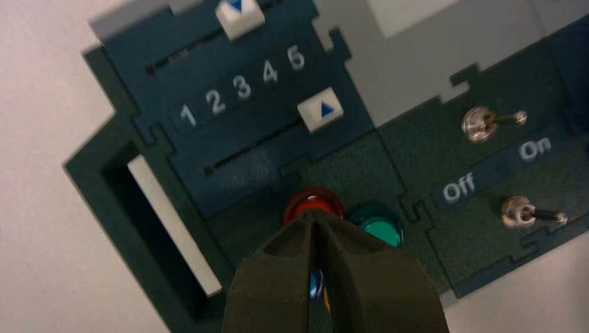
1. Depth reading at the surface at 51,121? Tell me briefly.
The depth is 15.8 cm.
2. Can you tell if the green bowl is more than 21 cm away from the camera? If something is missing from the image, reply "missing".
missing
